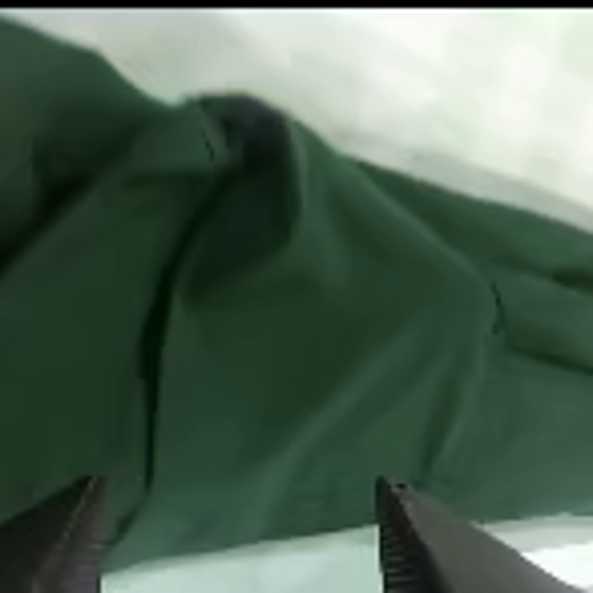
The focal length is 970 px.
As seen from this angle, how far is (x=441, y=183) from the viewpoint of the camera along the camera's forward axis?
1.367 ft

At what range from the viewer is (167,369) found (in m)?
0.32

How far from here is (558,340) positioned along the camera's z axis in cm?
48.3

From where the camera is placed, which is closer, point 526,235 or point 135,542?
point 135,542

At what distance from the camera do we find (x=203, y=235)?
33.0cm

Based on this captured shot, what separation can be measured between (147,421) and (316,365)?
0.07 m

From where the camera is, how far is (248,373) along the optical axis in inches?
13.73

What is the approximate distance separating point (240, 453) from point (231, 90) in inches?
5.02

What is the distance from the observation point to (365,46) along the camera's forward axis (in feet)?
1.20

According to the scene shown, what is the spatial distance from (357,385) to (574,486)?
0.20 meters

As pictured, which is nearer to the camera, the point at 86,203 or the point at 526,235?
the point at 86,203

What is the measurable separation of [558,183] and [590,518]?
0.22 meters

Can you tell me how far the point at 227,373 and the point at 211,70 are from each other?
0.338ft

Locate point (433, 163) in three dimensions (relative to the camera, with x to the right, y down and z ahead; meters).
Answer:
(0.057, -0.055, 0.409)

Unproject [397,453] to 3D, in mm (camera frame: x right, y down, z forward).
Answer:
(44, 68, 420)

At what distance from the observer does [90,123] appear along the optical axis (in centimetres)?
29.2

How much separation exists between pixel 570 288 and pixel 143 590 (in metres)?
0.26

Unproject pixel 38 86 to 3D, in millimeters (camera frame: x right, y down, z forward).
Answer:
(-73, -60, 277)

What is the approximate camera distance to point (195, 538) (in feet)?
1.16

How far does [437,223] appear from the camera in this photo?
415 millimetres
